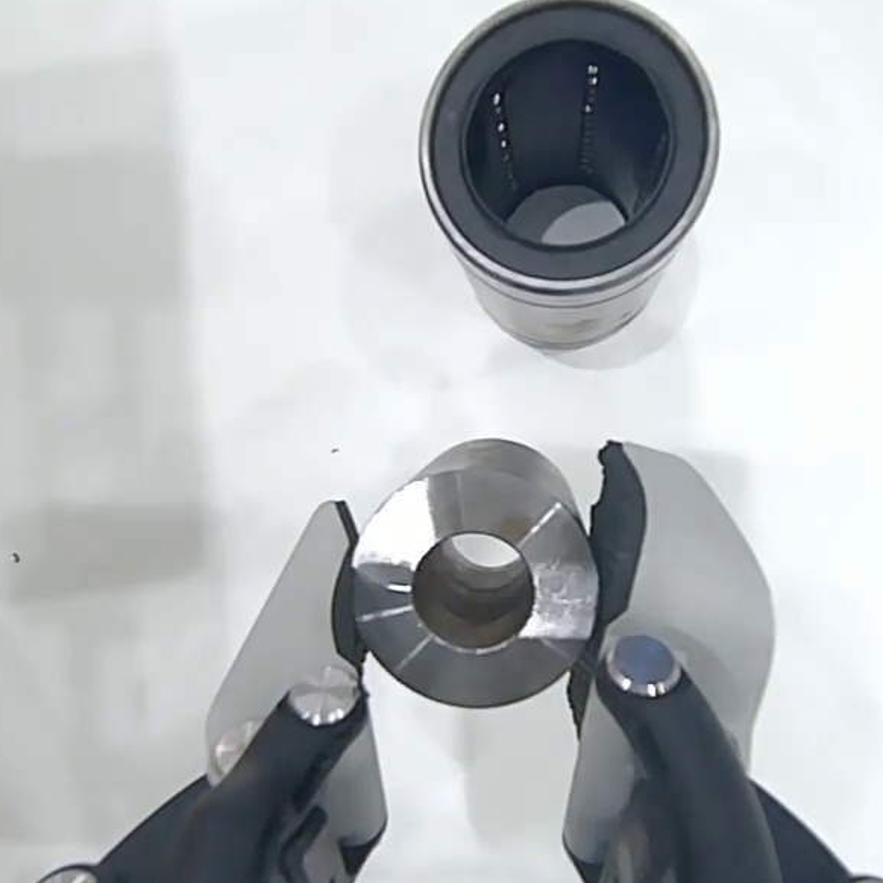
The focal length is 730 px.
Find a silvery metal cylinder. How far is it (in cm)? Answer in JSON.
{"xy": [568, 146], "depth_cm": 16.4}
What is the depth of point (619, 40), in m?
0.120
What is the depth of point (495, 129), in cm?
14.0
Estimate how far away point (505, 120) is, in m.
0.143
